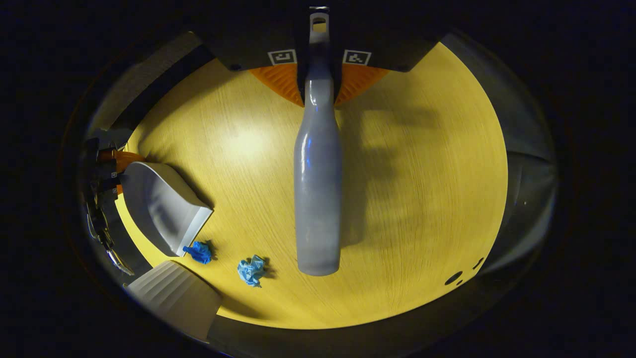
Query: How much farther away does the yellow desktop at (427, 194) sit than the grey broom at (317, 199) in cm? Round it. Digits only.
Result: 6
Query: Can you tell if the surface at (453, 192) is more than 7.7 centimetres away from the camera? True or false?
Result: True.
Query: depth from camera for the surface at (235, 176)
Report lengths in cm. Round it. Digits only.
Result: 18
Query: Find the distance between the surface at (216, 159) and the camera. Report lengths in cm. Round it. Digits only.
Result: 18
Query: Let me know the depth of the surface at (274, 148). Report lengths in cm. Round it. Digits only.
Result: 17
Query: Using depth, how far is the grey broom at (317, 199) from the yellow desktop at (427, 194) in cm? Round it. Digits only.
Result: 15
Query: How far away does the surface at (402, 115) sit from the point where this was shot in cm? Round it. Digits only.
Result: 15
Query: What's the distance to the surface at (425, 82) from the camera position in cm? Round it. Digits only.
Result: 14
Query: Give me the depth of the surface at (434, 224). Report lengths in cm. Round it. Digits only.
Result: 16
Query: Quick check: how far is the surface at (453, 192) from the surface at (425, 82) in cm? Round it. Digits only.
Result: 17
